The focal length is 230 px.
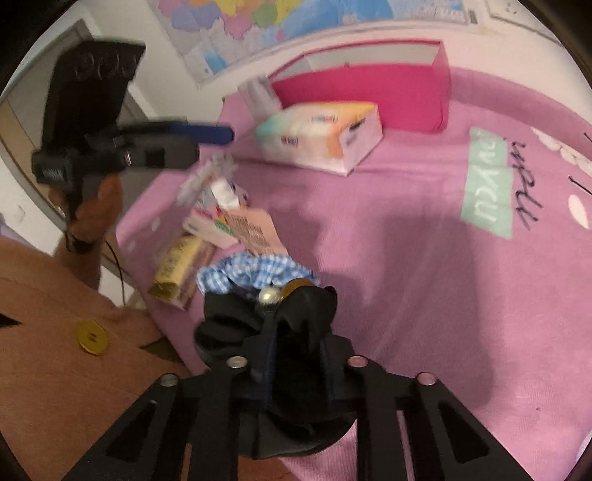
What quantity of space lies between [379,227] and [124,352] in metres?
0.228

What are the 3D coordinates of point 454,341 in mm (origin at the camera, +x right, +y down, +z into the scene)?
(92, 48, 105)

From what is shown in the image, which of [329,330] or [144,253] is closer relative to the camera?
[329,330]

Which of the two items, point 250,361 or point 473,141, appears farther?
point 473,141

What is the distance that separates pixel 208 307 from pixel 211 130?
0.129 metres

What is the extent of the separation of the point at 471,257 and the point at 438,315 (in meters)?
0.051

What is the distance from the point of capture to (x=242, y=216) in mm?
134

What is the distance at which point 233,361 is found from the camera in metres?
0.075

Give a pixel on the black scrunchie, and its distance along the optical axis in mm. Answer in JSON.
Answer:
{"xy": [304, 310], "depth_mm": 106}

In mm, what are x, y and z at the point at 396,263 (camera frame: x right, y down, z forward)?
(68, 2, 148)

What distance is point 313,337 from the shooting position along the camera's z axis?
99 millimetres

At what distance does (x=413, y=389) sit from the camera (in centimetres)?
6.4

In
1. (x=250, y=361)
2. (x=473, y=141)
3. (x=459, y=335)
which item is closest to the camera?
(x=250, y=361)

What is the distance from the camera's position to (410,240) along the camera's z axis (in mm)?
153

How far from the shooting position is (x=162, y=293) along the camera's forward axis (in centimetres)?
19.1

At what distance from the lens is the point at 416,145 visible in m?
0.205

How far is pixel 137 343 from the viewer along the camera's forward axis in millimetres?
164
